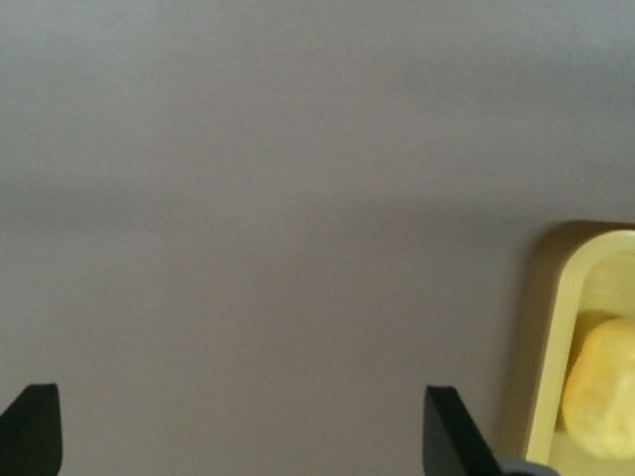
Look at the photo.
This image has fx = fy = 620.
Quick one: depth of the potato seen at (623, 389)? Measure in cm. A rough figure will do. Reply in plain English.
From the viewpoint of this photo, the potato seen at (623, 389) is 39 centimetres away.
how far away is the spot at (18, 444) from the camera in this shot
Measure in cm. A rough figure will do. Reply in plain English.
In this image, the depth of the spot at (18, 444) is roughly 13 centimetres.
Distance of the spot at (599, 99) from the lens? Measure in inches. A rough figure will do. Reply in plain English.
From the viewpoint of this photo, the spot at (599, 99) is 15 inches away.
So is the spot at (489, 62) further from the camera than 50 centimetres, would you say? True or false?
false
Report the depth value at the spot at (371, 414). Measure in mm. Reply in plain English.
Looking through the camera, the spot at (371, 414) is about 446 millimetres away.
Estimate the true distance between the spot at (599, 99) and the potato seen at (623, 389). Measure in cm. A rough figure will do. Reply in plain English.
A straight line from the spot at (599, 99) to the potato seen at (623, 389) would be 17 centimetres long.
